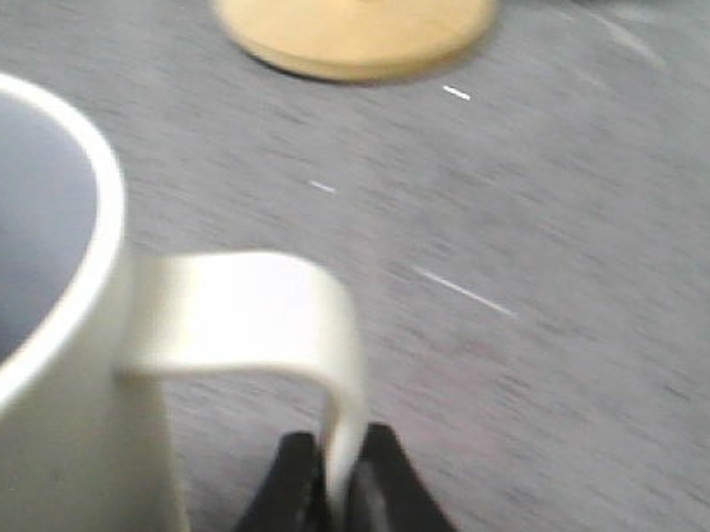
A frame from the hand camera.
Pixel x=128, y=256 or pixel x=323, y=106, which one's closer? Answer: Pixel x=128, y=256 sits closer.
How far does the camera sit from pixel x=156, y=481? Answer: It's 10.8 cm away.
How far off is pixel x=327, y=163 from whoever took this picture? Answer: Roughly 31.8 cm from the viewpoint.
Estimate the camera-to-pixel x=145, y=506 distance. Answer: Maybe 10.5 cm.
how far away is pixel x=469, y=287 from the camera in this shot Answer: 26.7 cm from the camera.
